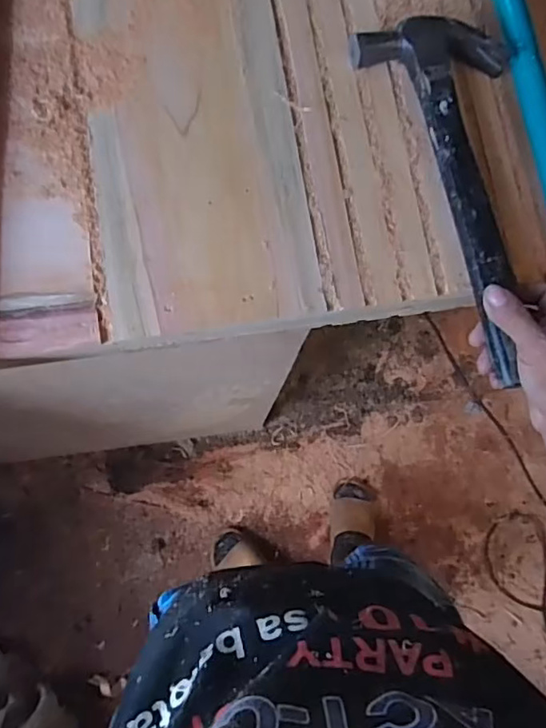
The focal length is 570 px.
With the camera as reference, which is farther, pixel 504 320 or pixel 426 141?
pixel 426 141

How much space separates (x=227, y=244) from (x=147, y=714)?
1.099 ft

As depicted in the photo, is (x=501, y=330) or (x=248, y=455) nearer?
(x=501, y=330)

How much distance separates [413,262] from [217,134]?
0.20 meters

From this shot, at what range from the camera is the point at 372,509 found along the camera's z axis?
1.30 metres

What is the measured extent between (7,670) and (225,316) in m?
1.03

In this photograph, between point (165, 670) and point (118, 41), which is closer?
point (165, 670)

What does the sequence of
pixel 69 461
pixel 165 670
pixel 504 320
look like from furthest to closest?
1. pixel 69 461
2. pixel 504 320
3. pixel 165 670

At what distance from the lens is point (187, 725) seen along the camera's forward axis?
0.30m

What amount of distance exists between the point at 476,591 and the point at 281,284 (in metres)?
1.11

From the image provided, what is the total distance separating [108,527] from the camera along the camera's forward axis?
1251mm

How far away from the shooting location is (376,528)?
4.287 ft

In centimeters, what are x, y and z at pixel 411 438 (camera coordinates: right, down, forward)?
(33.6, 18.1, 136.0)

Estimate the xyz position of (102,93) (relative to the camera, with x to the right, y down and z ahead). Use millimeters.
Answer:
(-143, -227, 487)

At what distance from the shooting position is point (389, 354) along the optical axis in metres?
1.40

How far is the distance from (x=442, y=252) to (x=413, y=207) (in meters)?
0.05

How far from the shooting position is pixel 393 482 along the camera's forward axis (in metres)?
1.34

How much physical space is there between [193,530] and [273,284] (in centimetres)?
96.1

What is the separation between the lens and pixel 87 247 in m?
0.46

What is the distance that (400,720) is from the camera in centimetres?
26.8

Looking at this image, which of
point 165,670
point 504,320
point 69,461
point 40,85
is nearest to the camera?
point 165,670

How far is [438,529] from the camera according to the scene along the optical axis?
130.4 cm

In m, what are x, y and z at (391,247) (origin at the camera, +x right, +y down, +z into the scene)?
(0.100, -0.099, 0.478)
